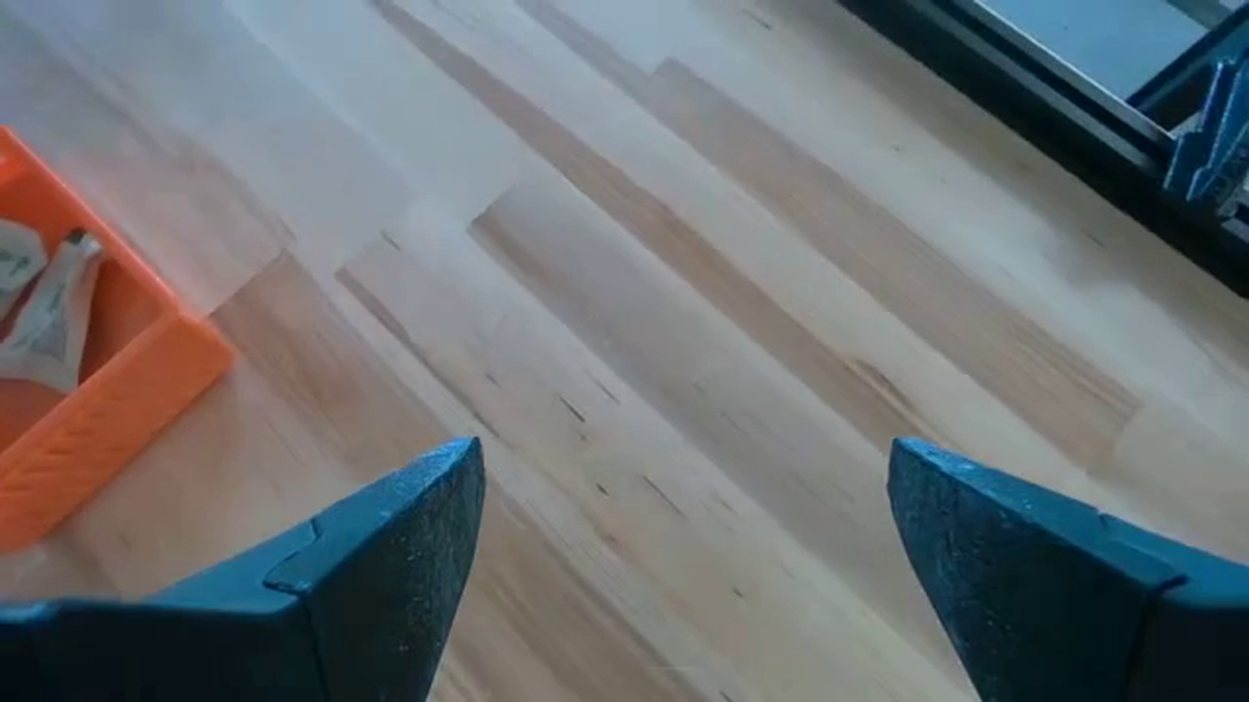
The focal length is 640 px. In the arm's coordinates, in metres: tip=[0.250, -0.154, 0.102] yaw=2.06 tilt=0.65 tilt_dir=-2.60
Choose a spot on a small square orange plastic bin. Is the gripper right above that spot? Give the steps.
Small square orange plastic bin: pixel (159, 353)
Going straight down, the gripper lands at: (676, 502)
Gap right in the picture ≈ -0.152 m
Gap up in the picture ≈ 0.039 m
Picture right, in the arm's axes = (cos(yaw), sin(yaw)) = (cos(2.06), sin(2.06)) = (-0.470, 0.883)
Picture up, in the arm's axes = (-sin(yaw), cos(yaw)) = (-0.883, -0.470)
Move = gap right × picture right + gap up × picture up = -0.152 × (-0.470, 0.883) + 0.039 × (-0.883, -0.470) = (0.037, -0.153) m
Target = tip + move = (0.250, -0.154) + (0.037, -0.153) = (0.287, -0.307) m
Length of the move = √(0.037² + (-0.153)²) = 0.157 m
Lined up (within 0.02 m)? 0.157 ≥ 0.02, so no
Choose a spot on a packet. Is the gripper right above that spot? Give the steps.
Packet: pixel (41, 350)
Going straight down, the gripper lands at: (676, 502)
Gap right in the picture ≈ -0.219 m
Gap up in the picture ≈ 0.050 m
Picture right, in the arm's axes = (cos(yaw), sin(yaw)) = (cos(2.06), sin(2.06)) = (-0.470, 0.883)
Picture up, in the arm's axes = (-sin(yaw), cos(yaw)) = (-0.883, -0.470)
Move = gap right × picture right + gap up × picture up = -0.219 × (-0.470, 0.883) + 0.050 × (-0.883, -0.470) = (0.059, -0.217) m
Target = tip + move = (0.250, -0.154) + (0.059, -0.217) = (0.309, -0.371) m
Length of the move = √(0.059² + (-0.217)²) = 0.225 m
Lined up (within 0.02 m)? 0.225 ≥ 0.02, so no
